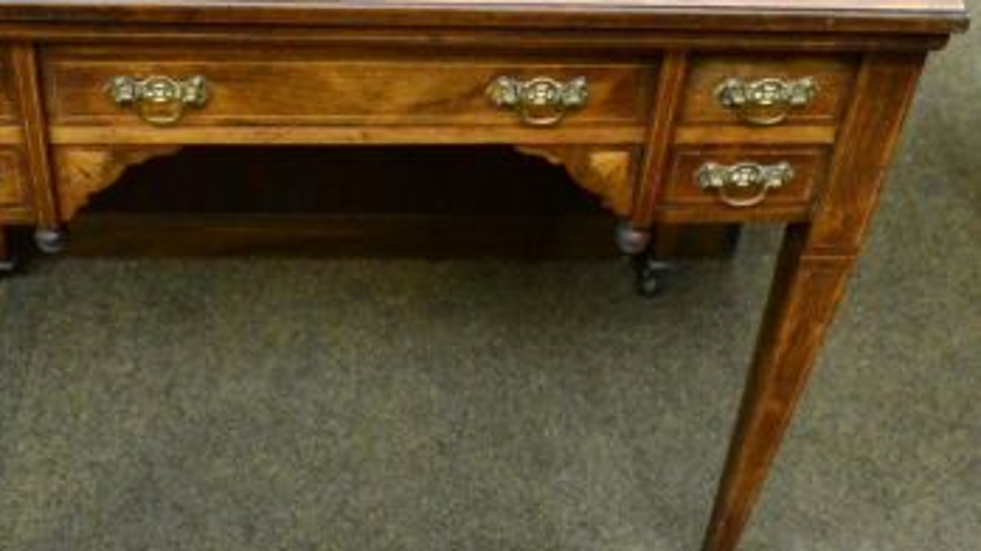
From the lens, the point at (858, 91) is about 1.64 meters away.
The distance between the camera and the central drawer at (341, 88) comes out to 1.64 meters.
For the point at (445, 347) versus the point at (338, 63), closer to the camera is the point at (338, 63).
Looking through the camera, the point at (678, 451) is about 2.22 meters away.
